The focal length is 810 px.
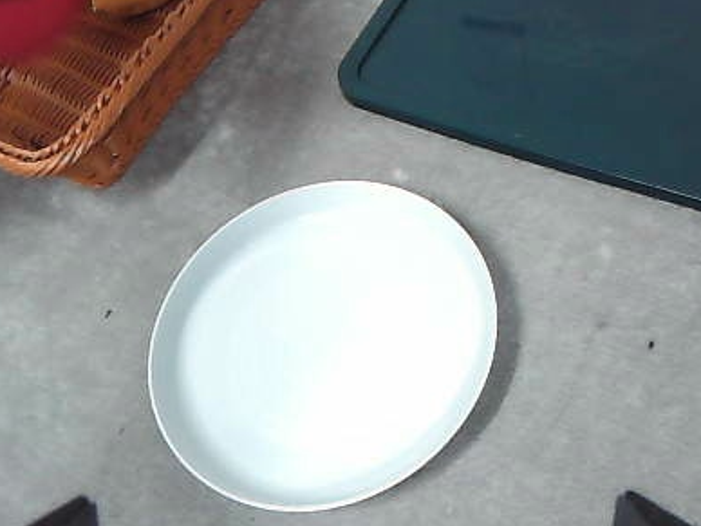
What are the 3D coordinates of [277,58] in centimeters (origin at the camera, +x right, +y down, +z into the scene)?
(-4.8, -13.4, 55.0)

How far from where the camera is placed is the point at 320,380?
41.5cm

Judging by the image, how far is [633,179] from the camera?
1.381ft

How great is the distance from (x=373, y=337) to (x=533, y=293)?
85 mm

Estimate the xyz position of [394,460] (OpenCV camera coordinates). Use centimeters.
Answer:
(2.1, 9.3, 37.8)

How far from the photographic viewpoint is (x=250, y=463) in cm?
40.0

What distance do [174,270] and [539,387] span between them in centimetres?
22.5

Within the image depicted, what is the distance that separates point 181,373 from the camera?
0.44m

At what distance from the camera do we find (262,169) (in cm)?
50.5

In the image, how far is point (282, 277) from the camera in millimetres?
454

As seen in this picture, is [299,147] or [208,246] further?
[299,147]

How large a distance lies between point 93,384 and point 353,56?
0.25m

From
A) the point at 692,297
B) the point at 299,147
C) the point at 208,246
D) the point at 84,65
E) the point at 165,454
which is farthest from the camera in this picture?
the point at 84,65

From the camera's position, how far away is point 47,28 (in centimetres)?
36.4

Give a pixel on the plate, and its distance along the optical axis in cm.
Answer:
(324, 346), 42.5 cm

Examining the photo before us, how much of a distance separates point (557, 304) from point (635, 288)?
37 mm

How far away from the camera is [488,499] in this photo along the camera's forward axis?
36.4 cm
